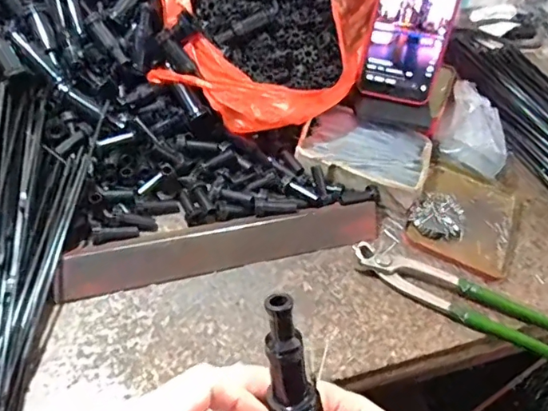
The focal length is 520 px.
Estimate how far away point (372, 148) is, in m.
0.51
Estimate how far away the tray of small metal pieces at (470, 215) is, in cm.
51.4
